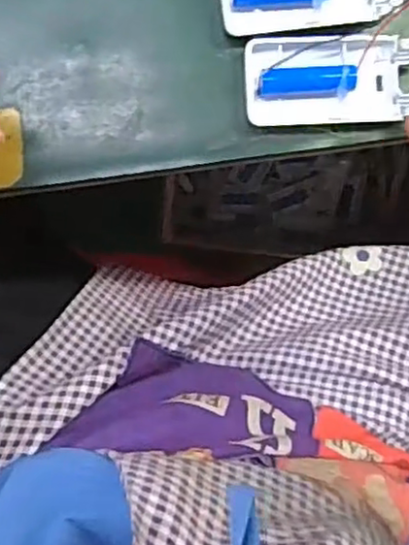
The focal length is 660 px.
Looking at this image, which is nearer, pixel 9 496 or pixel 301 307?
pixel 9 496

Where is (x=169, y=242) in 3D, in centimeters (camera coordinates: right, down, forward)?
(-5.0, -4.3, 93.3)

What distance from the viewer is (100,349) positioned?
0.54 m

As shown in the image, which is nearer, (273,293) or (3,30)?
(3,30)

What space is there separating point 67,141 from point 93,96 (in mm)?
27

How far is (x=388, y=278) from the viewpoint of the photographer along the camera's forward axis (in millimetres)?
633

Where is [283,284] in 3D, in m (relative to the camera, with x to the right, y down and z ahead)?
(0.071, 0.010, 0.609)

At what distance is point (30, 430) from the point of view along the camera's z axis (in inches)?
17.81

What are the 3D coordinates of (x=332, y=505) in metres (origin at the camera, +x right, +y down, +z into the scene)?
(0.077, 0.139, 0.418)

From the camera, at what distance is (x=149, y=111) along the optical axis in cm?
34.4

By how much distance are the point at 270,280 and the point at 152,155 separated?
0.28 metres

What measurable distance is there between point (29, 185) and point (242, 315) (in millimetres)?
287

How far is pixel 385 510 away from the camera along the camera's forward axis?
19.30 inches

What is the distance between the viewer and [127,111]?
1.126 ft

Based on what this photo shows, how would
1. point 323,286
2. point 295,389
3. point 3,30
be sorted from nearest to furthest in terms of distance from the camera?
point 3,30
point 295,389
point 323,286

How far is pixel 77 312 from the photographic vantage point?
1.803ft

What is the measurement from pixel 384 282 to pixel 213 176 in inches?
14.09

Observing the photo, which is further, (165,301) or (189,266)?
(189,266)

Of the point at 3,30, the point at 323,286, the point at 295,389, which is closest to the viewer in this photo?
the point at 3,30

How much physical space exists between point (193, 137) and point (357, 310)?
31.7 cm

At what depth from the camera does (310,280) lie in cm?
62.2

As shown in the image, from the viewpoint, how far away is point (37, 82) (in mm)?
335

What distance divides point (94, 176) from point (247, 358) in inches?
10.94
